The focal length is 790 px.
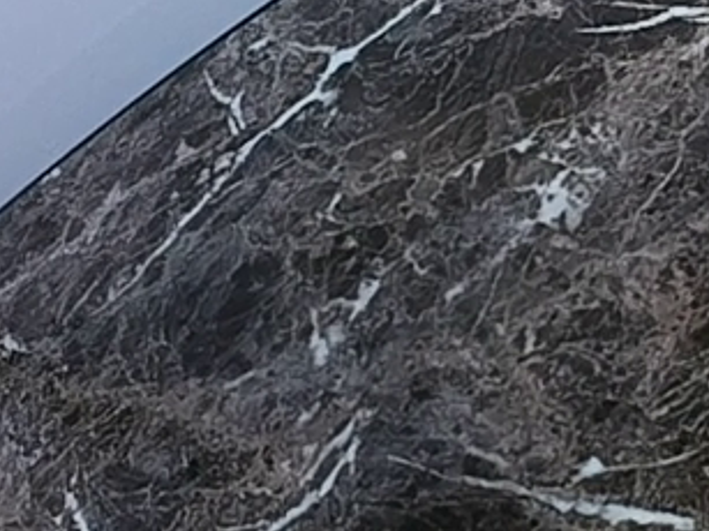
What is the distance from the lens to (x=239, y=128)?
0.433 m

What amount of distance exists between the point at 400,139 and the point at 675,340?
0.166 meters

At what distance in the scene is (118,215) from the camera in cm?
44.6

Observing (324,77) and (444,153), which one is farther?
(324,77)

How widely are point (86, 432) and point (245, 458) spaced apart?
10.1 centimetres

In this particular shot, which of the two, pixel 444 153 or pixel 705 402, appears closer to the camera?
pixel 705 402

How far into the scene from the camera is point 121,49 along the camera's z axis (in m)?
0.492

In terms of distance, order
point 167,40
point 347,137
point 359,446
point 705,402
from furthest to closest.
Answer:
1. point 167,40
2. point 347,137
3. point 359,446
4. point 705,402

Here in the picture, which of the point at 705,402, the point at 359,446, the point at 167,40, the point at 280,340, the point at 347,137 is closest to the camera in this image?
the point at 705,402

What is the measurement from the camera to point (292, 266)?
0.366 m

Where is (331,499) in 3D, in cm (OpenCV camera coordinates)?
(-1.0, 9.2, 30.2)

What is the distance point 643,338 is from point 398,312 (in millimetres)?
102

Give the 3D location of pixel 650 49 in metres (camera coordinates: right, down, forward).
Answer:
(0.132, -0.096, 0.329)

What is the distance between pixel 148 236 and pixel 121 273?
0.083 feet

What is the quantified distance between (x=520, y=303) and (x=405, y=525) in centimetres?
9.6

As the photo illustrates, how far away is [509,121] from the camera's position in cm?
34.7

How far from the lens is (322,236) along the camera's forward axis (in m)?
0.366

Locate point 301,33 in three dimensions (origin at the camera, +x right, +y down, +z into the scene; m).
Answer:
(-0.032, -0.134, 0.449)

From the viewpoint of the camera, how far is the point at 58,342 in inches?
16.57

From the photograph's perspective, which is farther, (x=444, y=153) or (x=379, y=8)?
(x=379, y=8)

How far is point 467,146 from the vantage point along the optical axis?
35.2 cm

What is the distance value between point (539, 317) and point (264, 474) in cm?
13.0

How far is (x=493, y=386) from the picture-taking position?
29.2 centimetres
